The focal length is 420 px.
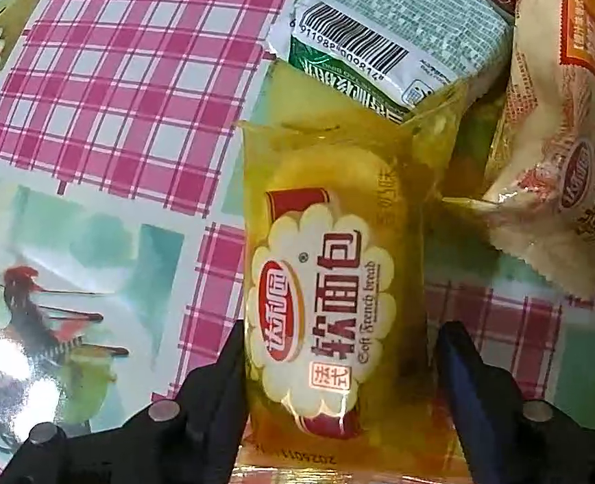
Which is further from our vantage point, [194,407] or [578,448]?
[194,407]

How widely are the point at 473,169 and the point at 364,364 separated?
0.264 feet

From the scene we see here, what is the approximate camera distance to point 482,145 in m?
0.131

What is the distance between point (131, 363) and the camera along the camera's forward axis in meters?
0.133

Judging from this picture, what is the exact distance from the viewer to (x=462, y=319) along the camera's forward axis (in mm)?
124

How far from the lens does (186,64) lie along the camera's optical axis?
0.472 ft

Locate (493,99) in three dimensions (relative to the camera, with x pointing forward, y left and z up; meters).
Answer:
(0.131, -0.069, 0.051)

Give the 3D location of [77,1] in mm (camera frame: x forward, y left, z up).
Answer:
(154, 107, 109)

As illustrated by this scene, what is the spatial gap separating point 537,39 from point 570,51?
0.011m

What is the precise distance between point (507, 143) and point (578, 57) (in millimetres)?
35

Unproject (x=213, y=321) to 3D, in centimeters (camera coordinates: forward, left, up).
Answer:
(13.2, 2.7, -2.5)

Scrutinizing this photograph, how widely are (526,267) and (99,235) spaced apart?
147 mm

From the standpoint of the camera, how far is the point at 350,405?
0.085m

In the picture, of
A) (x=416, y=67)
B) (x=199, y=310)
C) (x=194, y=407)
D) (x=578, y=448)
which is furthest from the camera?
(x=199, y=310)

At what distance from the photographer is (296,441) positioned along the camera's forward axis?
8.8 centimetres

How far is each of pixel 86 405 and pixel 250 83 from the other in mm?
130

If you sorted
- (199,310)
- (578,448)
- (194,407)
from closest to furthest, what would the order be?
(578,448)
(194,407)
(199,310)

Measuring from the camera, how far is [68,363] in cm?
13.4

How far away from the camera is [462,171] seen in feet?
0.429

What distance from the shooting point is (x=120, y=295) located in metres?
0.135

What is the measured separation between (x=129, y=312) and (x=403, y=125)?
0.107 meters

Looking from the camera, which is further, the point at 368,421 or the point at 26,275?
the point at 26,275

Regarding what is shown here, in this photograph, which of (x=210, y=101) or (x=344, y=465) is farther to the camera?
(x=210, y=101)
